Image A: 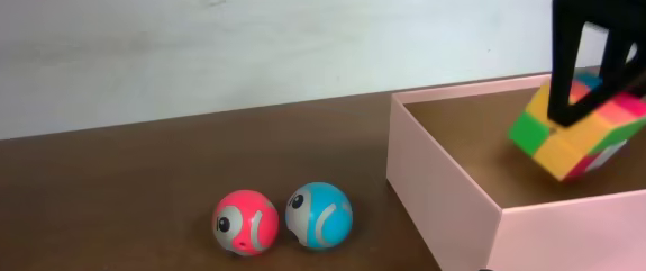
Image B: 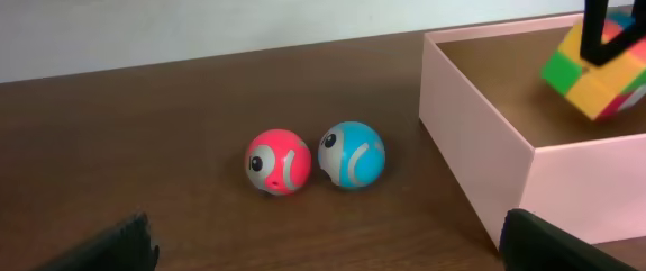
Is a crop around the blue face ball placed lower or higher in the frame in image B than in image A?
Higher.
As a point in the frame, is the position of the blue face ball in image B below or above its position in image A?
Above.
